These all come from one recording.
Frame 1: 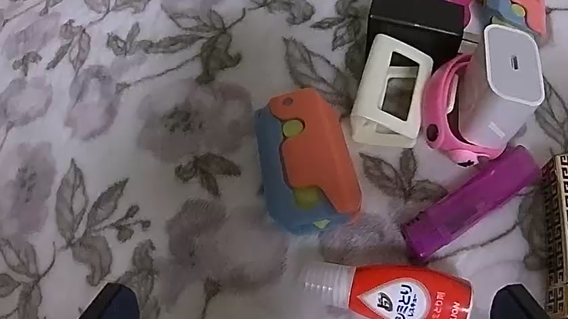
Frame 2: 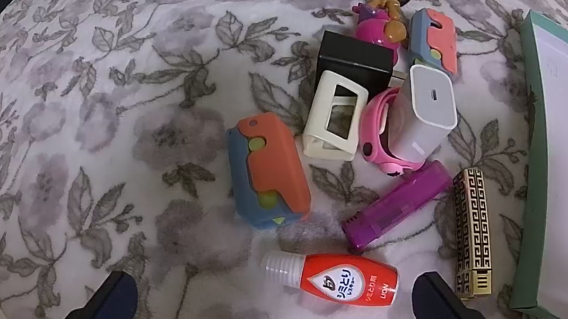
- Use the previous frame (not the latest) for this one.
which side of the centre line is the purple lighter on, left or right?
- right
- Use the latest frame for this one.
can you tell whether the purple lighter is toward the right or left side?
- right
